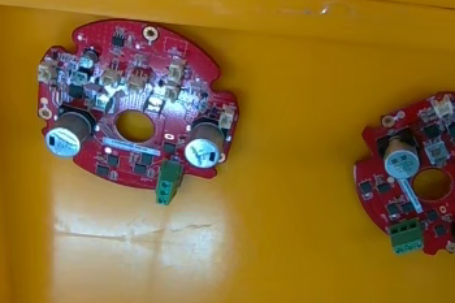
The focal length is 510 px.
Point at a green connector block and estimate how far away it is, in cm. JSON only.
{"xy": [402, 237], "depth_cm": 26.2}
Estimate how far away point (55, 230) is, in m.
0.27
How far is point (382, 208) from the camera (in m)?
0.27
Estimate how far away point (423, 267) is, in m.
0.28
